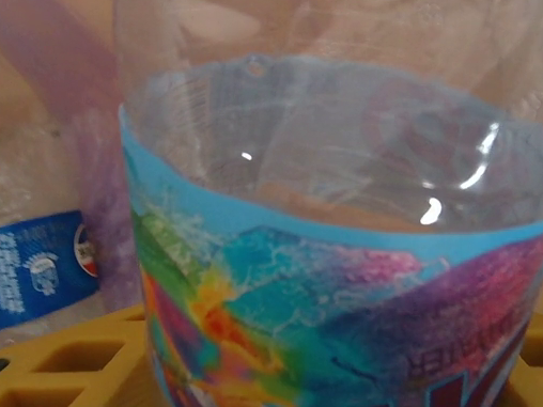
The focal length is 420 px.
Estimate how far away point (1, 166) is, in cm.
19.8
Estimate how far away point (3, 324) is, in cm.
17.2
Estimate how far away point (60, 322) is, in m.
0.185
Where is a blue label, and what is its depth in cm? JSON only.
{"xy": [29, 268], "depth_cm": 17.8}
